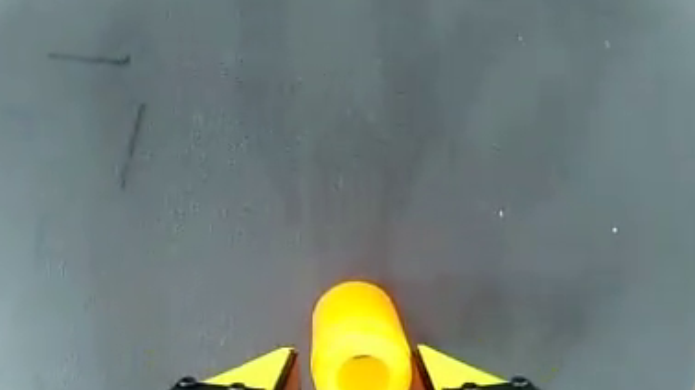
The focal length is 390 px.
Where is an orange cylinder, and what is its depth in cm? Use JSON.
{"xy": [359, 339], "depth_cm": 10.2}
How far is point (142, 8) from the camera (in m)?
0.14
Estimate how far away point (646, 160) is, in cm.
14.9
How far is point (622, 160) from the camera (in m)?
0.15
